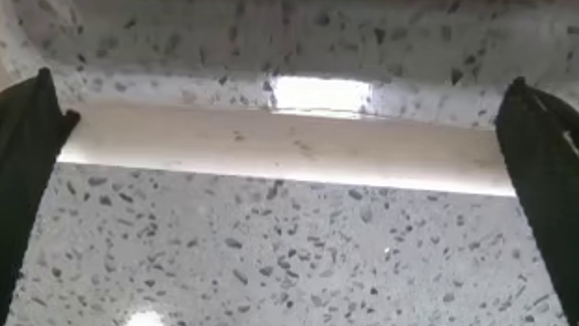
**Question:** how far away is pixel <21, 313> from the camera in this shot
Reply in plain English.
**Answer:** The camera is 19.3 cm from pixel <21, 313>.

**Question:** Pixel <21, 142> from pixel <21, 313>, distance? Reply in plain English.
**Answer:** About 11.8 cm, straight-line.

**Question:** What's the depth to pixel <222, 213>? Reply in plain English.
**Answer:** About 17.3 cm.

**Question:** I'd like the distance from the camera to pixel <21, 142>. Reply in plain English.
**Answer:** That's 9.8 cm.

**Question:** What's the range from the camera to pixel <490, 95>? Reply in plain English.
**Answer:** Maybe 15.5 cm.

